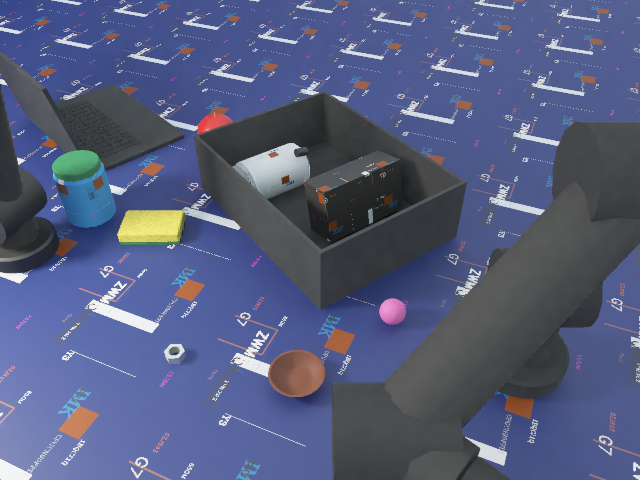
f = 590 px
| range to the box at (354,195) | 100.9 centimetres |
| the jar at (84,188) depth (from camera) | 101.4 centimetres |
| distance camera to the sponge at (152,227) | 103.5 centimetres |
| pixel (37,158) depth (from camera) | 124.7 centimetres |
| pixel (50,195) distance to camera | 114.8 centimetres |
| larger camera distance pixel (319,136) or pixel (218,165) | pixel (319,136) |
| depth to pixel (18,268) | 97.5 centimetres |
